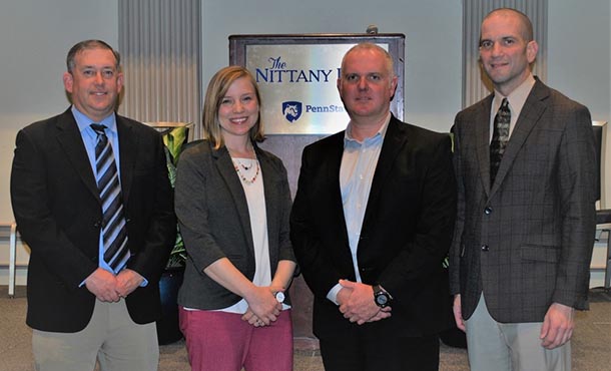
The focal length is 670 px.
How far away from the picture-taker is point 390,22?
22.3ft

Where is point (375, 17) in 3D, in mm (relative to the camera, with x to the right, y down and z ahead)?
(705, -1700, 6805)

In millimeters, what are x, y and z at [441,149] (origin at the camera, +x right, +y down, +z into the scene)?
(469, -123, 2318)

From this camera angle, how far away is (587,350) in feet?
15.0

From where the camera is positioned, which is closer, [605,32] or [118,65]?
[118,65]

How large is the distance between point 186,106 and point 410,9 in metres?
2.48

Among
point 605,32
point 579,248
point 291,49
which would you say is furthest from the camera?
point 605,32

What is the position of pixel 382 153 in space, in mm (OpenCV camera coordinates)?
(265, -109, 2324)

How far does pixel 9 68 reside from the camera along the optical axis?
6.88 metres

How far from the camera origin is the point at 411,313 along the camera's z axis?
2277 millimetres

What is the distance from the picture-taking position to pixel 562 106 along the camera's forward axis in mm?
2229

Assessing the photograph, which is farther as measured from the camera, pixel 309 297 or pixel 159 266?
pixel 309 297

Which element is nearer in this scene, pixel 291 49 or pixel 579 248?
pixel 579 248

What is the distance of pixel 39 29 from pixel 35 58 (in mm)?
300

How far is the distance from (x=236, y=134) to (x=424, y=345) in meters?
0.98

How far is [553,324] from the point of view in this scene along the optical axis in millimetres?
2156

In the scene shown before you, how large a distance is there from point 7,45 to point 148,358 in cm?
540

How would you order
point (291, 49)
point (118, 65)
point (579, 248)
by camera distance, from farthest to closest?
point (291, 49) > point (118, 65) > point (579, 248)

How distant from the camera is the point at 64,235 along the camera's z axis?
2.35 m

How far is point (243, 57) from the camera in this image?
12.4ft

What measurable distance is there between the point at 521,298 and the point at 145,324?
1348 millimetres

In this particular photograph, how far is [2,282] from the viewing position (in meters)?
7.05

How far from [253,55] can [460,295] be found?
1949 millimetres
